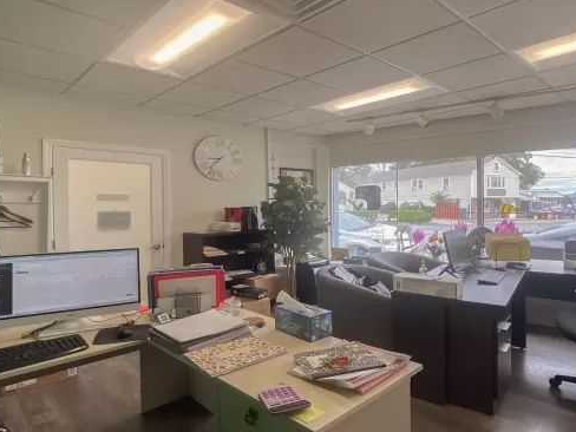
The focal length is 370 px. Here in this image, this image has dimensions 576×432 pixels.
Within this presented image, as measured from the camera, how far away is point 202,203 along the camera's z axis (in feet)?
15.7

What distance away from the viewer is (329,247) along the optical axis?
6.24 meters

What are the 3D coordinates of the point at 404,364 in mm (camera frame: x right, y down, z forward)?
(484, 613, 1487)

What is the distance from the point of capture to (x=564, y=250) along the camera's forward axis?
3466 millimetres

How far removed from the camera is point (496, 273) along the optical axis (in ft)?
10.4

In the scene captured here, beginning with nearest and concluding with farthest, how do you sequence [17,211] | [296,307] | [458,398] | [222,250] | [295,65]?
[296,307] < [458,398] < [295,65] < [17,211] < [222,250]

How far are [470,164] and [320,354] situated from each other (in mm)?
4147

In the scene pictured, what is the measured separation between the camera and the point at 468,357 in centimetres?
241

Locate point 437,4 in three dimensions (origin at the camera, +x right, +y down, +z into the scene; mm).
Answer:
(830, -1167, 2023)

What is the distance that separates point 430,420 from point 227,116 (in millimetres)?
3832

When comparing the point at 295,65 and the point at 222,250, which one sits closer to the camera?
the point at 295,65

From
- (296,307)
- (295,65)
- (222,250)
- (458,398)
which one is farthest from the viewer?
(222,250)

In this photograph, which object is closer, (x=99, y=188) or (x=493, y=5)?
(x=493, y=5)

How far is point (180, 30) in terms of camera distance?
2543 mm

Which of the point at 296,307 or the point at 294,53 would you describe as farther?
the point at 294,53

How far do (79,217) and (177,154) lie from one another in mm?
1271

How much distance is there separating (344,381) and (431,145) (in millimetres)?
4424

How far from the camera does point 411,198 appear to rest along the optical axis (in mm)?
5415

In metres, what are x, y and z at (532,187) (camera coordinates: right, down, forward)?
(3.01, -0.35, 4.34)

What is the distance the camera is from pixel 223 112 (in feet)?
14.7

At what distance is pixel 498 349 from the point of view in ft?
7.77

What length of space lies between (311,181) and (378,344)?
356cm

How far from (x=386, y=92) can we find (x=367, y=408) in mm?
3235
